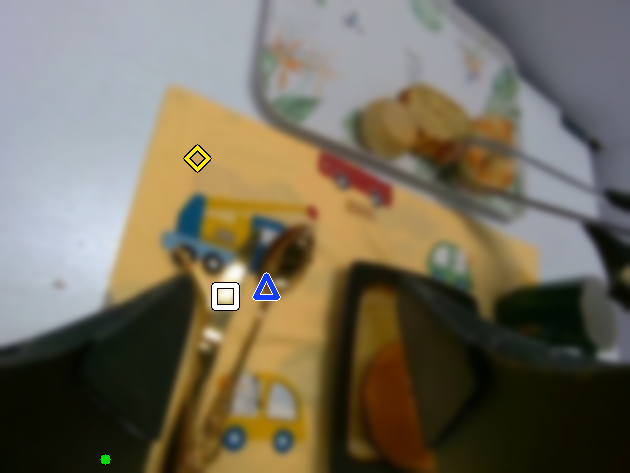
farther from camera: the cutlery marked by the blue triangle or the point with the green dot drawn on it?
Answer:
The cutlery marked by the blue triangle
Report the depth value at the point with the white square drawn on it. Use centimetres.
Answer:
Around 31.2 centimeters
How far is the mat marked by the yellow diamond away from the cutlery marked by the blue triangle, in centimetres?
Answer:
Around 12.2 centimeters
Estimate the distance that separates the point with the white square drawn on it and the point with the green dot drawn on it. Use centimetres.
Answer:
Around 22.6 centimeters
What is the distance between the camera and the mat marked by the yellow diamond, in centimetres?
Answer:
Around 32.5 centimeters
